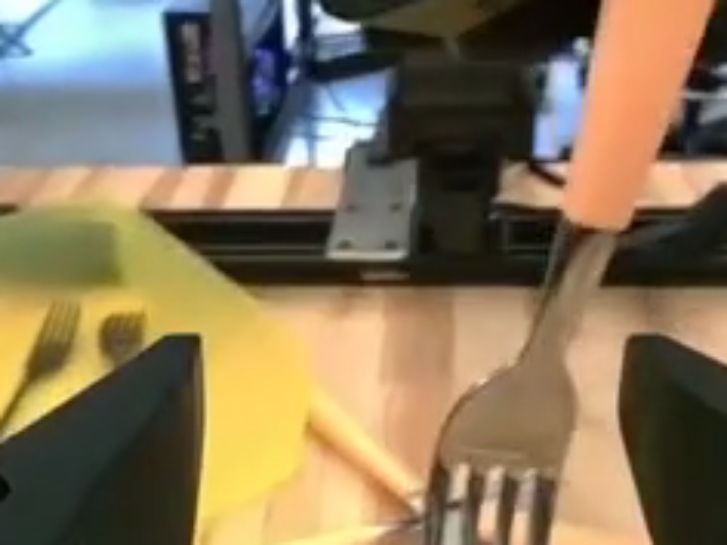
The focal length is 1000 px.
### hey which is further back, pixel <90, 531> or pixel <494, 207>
pixel <494, 207>

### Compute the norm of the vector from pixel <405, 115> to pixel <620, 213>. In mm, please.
Just about 467 millimeters.

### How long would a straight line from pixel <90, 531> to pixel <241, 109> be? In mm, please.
Just about 2000 millimeters.

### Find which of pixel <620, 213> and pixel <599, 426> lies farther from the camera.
It would be pixel <599, 426>.

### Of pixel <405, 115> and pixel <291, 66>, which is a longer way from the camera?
Pixel <291, 66>, it's more distant.

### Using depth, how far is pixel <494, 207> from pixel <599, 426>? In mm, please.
It comes to 192 millimeters.

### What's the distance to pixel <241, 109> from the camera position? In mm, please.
Pixel <241, 109> sits about 2025 millimeters away.

